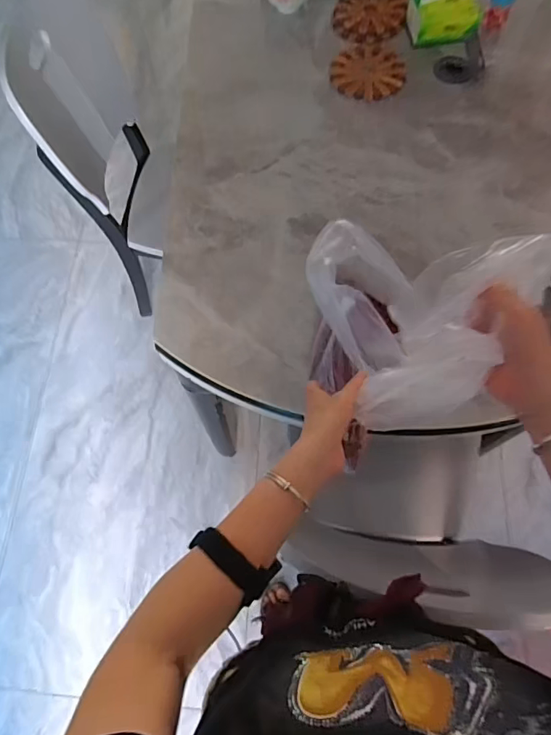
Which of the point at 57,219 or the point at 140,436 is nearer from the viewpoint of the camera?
the point at 140,436

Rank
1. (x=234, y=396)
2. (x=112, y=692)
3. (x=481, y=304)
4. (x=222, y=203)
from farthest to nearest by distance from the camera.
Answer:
(x=222, y=203) > (x=234, y=396) > (x=481, y=304) > (x=112, y=692)

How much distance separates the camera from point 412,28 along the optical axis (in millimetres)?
1049

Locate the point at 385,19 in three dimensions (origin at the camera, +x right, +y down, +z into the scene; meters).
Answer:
(0.240, -0.763, 1.076)

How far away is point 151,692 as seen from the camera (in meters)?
0.301

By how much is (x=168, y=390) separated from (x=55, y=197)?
0.982m

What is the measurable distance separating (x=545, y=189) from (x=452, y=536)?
0.689 m

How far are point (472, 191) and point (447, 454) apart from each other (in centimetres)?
52.4

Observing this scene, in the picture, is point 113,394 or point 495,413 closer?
point 495,413

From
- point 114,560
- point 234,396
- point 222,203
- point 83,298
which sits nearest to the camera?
point 234,396

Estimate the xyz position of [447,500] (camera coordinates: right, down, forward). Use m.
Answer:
(0.364, 0.286, 1.012)

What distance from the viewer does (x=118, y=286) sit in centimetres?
166.3

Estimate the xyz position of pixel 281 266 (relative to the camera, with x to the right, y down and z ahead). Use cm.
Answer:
(0.9, -17.8, 84.7)

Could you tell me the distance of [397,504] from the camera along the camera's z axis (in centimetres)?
107.5

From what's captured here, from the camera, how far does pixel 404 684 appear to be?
26.3 centimetres

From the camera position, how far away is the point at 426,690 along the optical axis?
0.259 meters

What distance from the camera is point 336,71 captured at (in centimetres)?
103.4

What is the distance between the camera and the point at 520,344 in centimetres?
41.6

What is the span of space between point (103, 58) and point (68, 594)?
146.1 cm

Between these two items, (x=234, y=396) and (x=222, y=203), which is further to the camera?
(x=222, y=203)

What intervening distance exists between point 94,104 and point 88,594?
133.9 centimetres

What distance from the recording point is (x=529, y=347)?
411 mm

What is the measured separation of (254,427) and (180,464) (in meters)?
0.256
